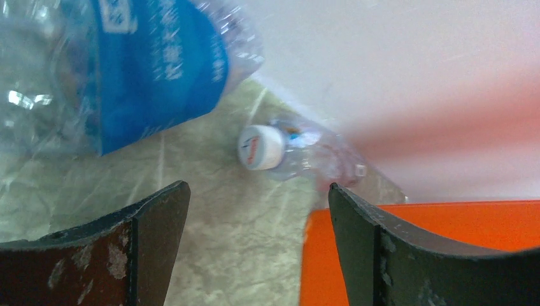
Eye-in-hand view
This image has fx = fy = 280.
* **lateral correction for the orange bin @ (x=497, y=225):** Right
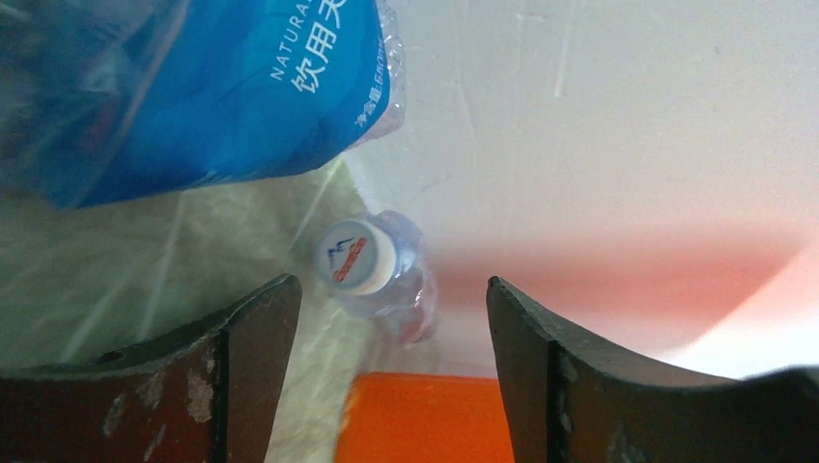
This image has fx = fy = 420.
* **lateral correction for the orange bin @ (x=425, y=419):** Right
